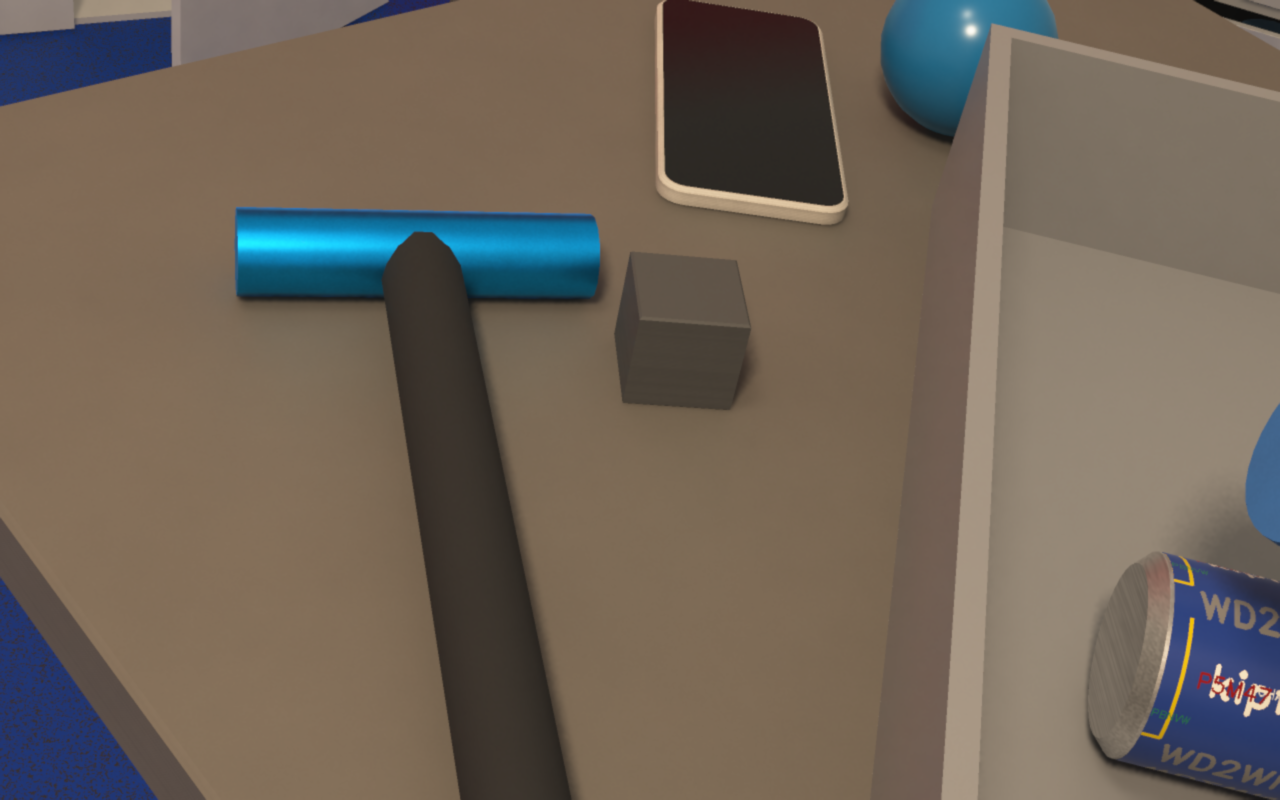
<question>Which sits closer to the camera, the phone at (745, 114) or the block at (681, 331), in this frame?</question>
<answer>the block</answer>
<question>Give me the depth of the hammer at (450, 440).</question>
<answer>46.8 centimetres</answer>
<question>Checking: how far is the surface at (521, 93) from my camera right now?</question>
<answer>65.7 centimetres</answer>
